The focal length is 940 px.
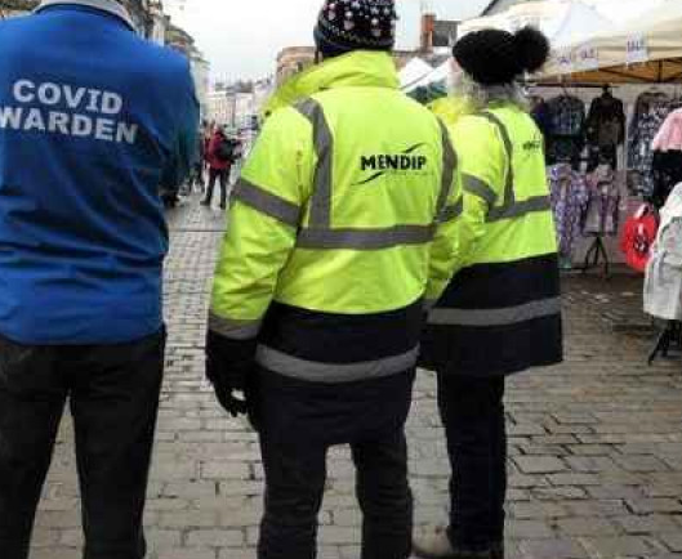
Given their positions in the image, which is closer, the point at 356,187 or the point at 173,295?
the point at 356,187

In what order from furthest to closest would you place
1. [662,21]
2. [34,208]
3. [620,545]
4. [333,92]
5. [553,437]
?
[662,21] > [553,437] > [620,545] > [333,92] > [34,208]

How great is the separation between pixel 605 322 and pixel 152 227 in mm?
6607

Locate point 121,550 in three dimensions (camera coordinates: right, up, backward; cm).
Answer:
(-53, -66, -227)

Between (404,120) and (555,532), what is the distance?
205 centimetres

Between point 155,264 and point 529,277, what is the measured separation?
1.52 m

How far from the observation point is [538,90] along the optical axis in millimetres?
13112

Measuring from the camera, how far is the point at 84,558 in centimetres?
227

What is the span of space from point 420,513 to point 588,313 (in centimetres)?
510

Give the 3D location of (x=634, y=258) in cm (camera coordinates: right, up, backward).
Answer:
(236, 19, -798)

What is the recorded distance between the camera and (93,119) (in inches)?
79.7

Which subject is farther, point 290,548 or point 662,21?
point 662,21

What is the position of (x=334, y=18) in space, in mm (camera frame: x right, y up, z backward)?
(-18, 700, -2498)

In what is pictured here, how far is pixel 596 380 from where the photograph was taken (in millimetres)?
6228

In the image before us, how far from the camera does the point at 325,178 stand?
233 cm

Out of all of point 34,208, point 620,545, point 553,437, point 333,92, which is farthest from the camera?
point 553,437

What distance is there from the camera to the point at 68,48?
201 cm

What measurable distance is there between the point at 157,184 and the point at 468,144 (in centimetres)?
131

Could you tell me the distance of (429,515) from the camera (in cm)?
394

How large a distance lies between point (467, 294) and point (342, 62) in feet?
3.57

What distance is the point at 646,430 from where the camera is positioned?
5.21m

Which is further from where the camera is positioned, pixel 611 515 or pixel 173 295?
pixel 173 295

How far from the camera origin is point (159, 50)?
2.08m
